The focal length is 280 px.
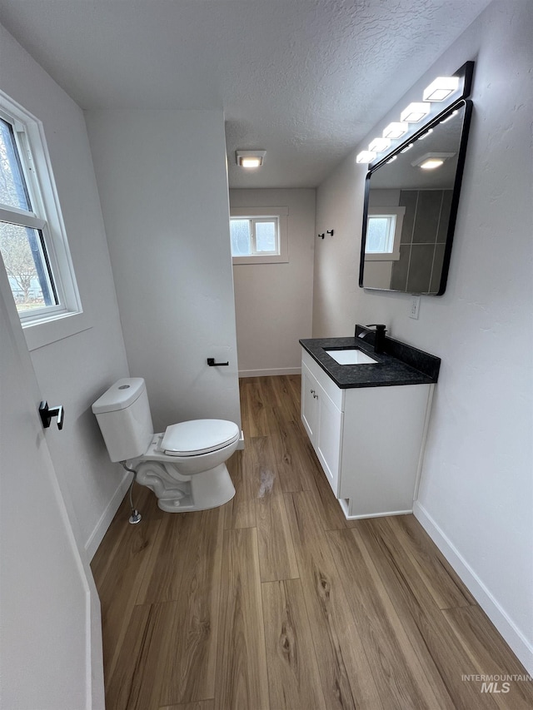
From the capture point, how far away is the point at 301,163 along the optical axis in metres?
2.47

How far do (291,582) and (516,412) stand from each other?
3.93 feet

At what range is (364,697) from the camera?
96 centimetres

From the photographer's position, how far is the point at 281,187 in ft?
10.4

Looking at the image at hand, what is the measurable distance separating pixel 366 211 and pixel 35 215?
1.96 meters

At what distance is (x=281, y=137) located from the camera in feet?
6.55

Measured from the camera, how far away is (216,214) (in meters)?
1.80

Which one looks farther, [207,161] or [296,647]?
[207,161]

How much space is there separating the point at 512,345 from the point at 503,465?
47 centimetres

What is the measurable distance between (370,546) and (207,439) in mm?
1035

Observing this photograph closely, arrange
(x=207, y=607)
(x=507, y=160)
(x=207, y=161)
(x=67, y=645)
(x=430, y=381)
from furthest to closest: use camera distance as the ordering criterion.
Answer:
(x=207, y=161), (x=430, y=381), (x=207, y=607), (x=507, y=160), (x=67, y=645)

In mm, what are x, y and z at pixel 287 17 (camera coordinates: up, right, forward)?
(1277, 80, 1063)

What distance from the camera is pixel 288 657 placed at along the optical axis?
1.06 meters

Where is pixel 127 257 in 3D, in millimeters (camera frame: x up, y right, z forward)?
(625, -889, 1801)

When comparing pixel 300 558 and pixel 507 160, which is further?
pixel 300 558

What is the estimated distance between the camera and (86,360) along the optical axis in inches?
58.9

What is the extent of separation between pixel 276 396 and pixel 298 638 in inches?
87.3

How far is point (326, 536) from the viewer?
1.54 m

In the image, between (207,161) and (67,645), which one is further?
(207,161)

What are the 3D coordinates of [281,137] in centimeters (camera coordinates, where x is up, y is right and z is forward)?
(154, 10, 199)

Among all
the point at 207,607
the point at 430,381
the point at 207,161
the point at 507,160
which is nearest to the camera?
the point at 507,160

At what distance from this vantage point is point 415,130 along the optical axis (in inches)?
58.4

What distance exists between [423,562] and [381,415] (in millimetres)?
731
